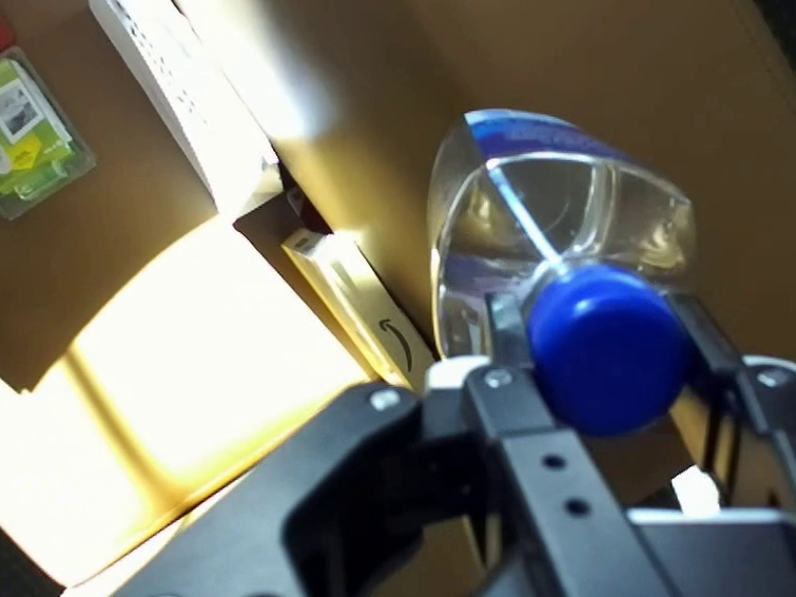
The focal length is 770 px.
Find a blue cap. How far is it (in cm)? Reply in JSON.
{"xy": [607, 354], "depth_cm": 14.6}
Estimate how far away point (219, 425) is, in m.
0.781
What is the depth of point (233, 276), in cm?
74.7
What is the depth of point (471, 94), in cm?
34.2
